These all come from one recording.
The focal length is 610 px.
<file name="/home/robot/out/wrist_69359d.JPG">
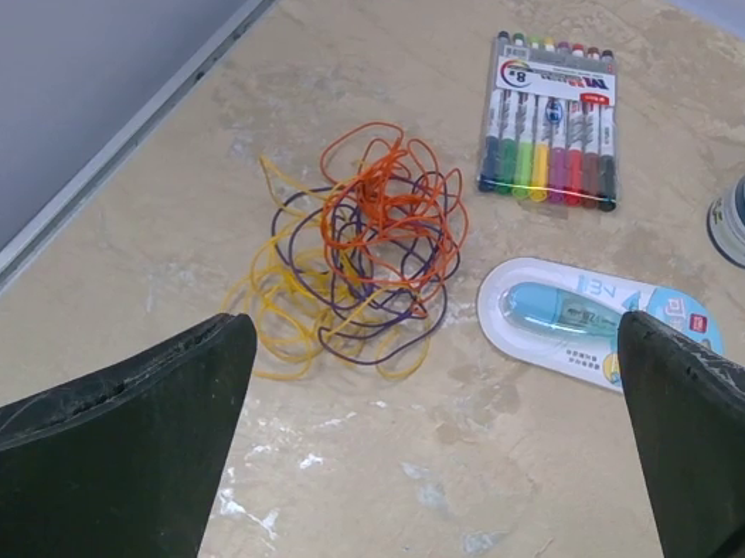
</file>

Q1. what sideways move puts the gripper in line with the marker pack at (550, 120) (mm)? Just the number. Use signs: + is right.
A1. 71

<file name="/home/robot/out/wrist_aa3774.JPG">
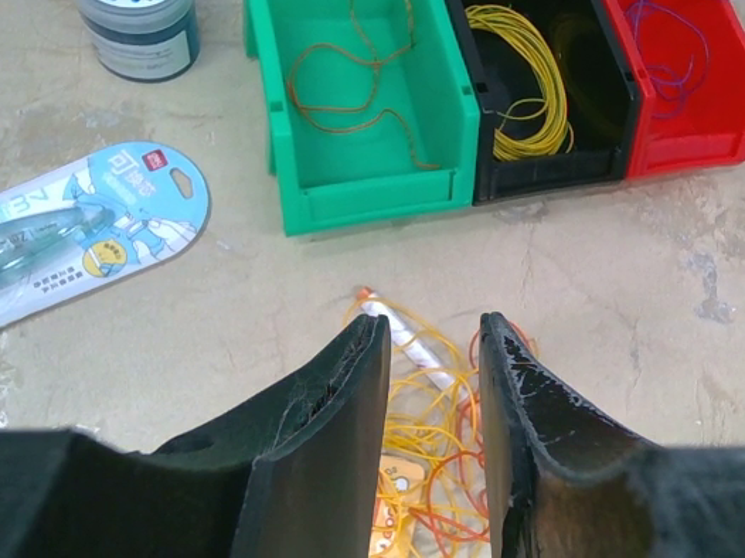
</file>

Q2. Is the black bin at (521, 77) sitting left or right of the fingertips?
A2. right

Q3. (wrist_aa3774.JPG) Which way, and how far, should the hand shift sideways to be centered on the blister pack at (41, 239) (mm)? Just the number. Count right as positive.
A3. -225

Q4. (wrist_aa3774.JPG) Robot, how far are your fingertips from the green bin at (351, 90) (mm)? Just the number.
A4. 317

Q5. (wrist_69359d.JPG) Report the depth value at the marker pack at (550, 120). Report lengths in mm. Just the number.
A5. 452

